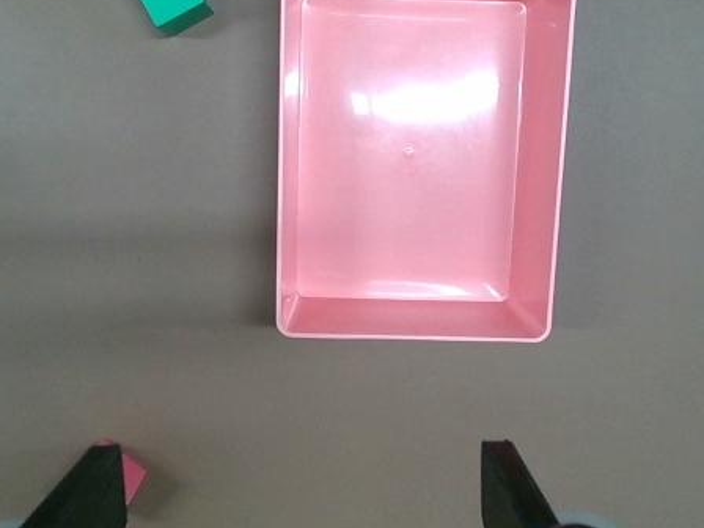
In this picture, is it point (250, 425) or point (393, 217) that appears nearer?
point (393, 217)

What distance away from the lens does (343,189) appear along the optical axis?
611 mm

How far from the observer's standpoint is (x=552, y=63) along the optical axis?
535 mm

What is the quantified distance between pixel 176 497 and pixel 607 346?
49.2cm

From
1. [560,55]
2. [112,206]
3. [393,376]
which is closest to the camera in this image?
[560,55]

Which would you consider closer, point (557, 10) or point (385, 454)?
point (557, 10)

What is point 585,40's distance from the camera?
0.584m

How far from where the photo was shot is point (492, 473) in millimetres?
140

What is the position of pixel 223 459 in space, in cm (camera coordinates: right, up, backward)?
(-13.9, -21.1, -66.7)

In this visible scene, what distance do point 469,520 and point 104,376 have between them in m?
0.427

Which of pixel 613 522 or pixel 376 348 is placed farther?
pixel 613 522

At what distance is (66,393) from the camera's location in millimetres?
648

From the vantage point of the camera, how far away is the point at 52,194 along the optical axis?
60.5 cm

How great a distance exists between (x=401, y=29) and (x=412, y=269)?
0.239 meters

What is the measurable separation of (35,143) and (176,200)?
0.495 feet

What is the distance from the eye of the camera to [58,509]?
120mm

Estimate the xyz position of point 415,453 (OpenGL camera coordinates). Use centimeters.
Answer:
(6.9, -20.4, -67.0)

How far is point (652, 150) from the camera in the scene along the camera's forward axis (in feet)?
1.990

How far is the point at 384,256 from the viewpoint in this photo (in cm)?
62.6

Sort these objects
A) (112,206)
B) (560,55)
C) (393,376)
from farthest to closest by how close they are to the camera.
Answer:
(393,376) > (112,206) > (560,55)

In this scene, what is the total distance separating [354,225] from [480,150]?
0.482 feet

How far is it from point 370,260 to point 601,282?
24.1 centimetres

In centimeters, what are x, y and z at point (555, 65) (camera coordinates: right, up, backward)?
(18.0, 17.6, -52.8)
